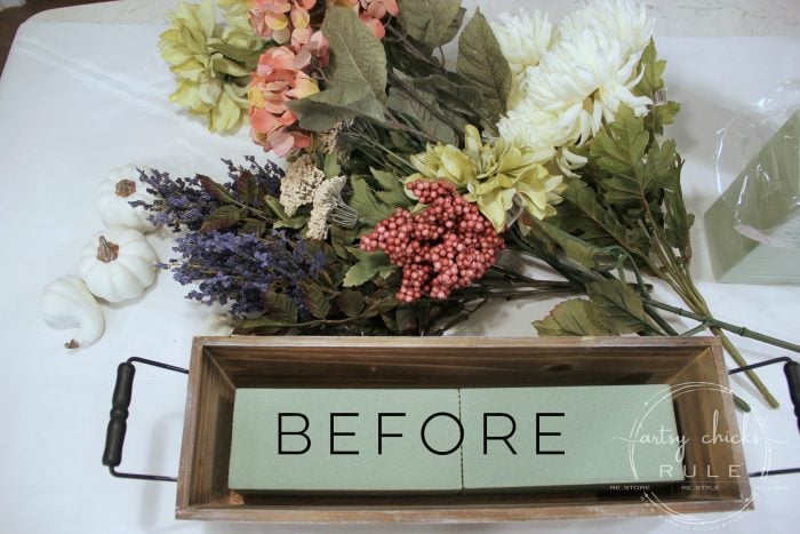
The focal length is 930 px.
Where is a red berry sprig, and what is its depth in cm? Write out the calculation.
Position in the image: (437, 241)
Edge pixels: (361, 248), (502, 238)
Span in the image = sqrt((502 - 361)^2 + (248 - 238)^2) = 141 px
Physical span ≈ 13.7 cm
Depth = focal length * physical span / span in the image = 930 * 13.7 / 141 = 90.4 cm
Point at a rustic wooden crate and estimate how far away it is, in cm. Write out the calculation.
Position in the image: (446, 373)
Edge pixels: (185, 423), (734, 419)
Span in the image = sqrt((734 - 185)^2 + (423 - 419)^2) = 549 px
Physical span ≈ 53.6 cm
Depth = focal length * physical span / span in the image = 930 * 53.6 / 549 = 90.8 cm
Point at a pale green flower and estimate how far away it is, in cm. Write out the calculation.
Position in the image: (493, 176)
Edge pixels: (412, 157), (560, 197)
Span in the image = sqrt((560 - 412)^2 + (197 - 157)^2) = 153 px
Physical span ≈ 15.1 cm
Depth = focal length * physical span / span in the image = 930 * 15.1 / 153 = 91.8 cm
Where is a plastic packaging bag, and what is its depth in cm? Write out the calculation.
Position in the image: (764, 167)
Edge pixels: (761, 242), (769, 90)
Span in the image = sqrt((769 - 761)^2 + (242 - 90)^2) = 152 px
Physical span ≈ 16.2 cm
Depth = focal length * physical span / span in the image = 930 * 16.2 / 152 = 99.1 cm
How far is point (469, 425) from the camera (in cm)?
89.1
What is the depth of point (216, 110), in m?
1.167
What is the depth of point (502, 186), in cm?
90.9
